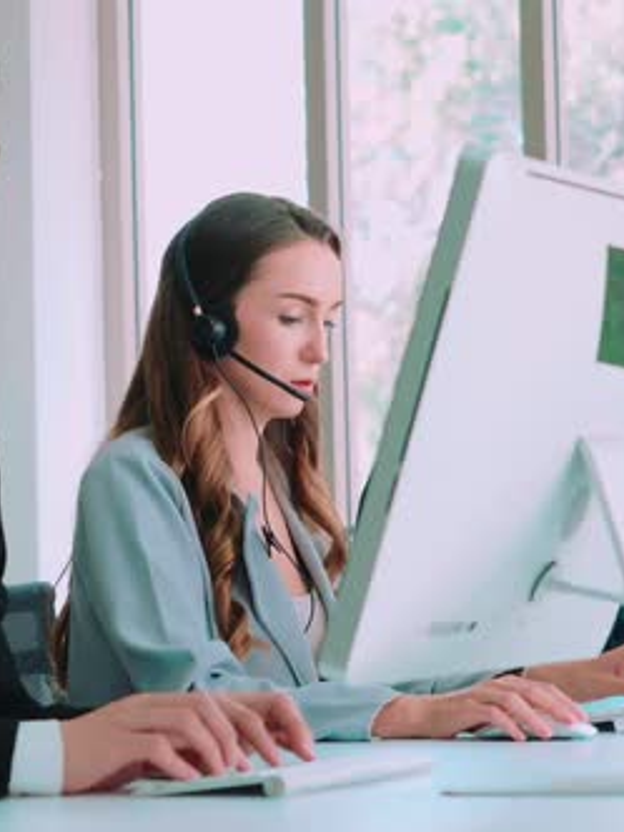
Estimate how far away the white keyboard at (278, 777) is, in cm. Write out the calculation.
Edges: (128, 794), (427, 760)
Real size ≈ 23.1 cm
Size in the image = √((427 − 128)² + (794 − 760)²) = 301 px
Focal length ≈ 1910 px
Depth = focal length × real size ÷ size in the image = 1910 × 23.1 ÷ 301 = 146.6 cm
